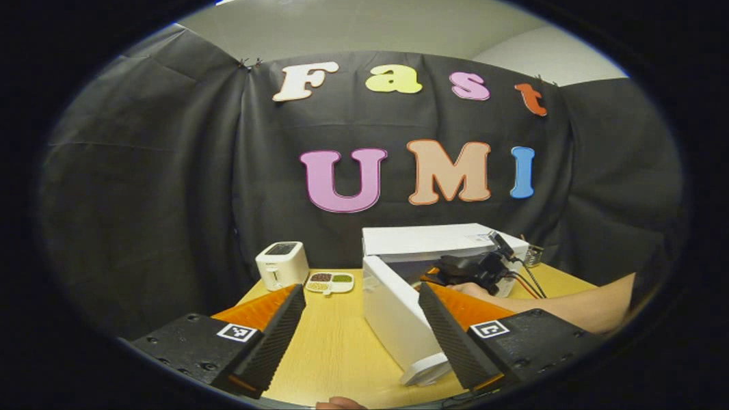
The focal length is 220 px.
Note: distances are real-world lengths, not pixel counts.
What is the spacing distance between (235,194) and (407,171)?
0.675 m

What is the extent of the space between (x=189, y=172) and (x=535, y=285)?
1.218 m

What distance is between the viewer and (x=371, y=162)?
753mm

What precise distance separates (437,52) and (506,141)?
1.928ft

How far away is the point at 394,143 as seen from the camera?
2.435 feet

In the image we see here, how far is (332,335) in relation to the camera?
1.454 feet

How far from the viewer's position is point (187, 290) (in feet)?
1.664

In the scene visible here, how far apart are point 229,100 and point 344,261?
0.880m

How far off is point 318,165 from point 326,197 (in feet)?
0.451

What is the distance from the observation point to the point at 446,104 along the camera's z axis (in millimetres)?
715

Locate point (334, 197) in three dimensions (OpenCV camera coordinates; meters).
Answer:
(-0.109, -0.029, 0.774)

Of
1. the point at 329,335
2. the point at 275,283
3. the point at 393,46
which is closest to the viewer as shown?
the point at 329,335

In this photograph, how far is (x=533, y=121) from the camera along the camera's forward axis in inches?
27.92

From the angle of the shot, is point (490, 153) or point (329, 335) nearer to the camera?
point (329, 335)

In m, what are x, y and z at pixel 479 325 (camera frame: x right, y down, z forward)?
(0.049, 0.058, 0.070)

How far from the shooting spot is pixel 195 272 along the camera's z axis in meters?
0.564

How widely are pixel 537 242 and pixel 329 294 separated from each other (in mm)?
966

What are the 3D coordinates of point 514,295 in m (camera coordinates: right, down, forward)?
(0.462, 0.313, 0.497)

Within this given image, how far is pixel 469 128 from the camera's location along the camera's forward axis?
28.72 inches

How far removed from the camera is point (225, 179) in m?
0.719

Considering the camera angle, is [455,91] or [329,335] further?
[455,91]

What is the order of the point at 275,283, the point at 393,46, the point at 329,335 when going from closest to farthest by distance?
1. the point at 329,335
2. the point at 275,283
3. the point at 393,46

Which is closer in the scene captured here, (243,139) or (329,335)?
(329,335)
